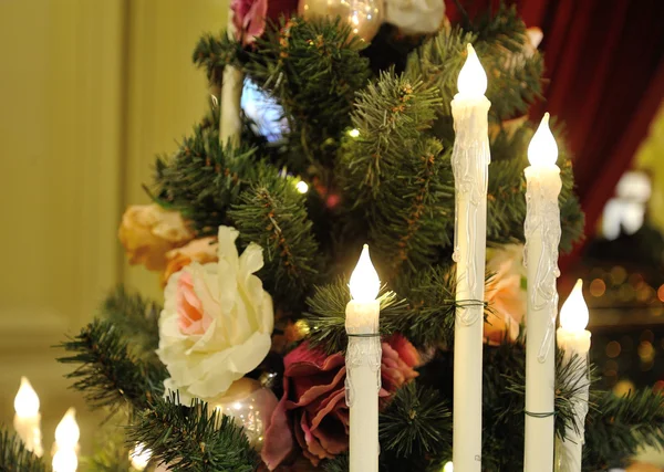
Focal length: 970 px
> How much farther from the viewer is the white rose located at (x=215, y=322) than pixel (x=362, y=337) in millimetres? Return JSON.
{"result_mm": 105}
> What is the distance between the camera and the white electric candle located at (x=230, y=98) in millimetres? Return JSON.
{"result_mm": 721}
> Need the farther of pixel (x=176, y=353) and pixel (x=471, y=364) from the camera. Return JSON.
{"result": "pixel (x=176, y=353)"}
> Guess how far the pink rose located at (x=505, y=294) is from the lens. Use millimetres. Return JSON.
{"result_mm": 679}
> the depth at pixel (x=363, y=349) in millimetres? Return JSON.
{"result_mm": 536}
